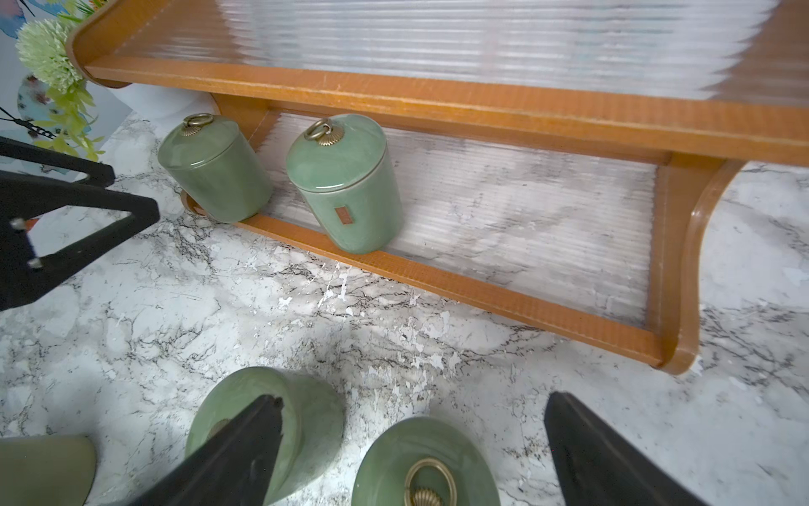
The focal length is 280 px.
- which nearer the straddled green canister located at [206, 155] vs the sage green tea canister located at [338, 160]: The sage green tea canister
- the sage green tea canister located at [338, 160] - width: 72 millimetres
